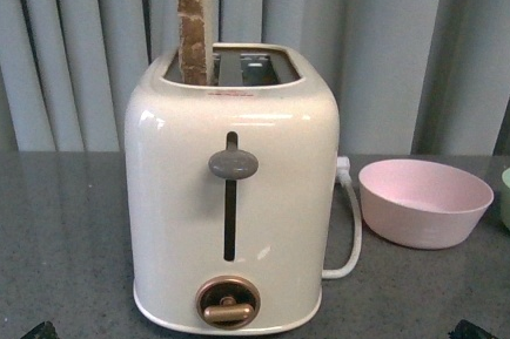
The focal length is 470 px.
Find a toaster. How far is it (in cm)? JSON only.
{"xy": [230, 158], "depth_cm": 22.4}
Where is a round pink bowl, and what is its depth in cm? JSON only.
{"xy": [429, 219], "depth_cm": 39.0}
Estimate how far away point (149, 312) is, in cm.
30.7
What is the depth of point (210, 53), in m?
0.31
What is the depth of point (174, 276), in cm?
28.1
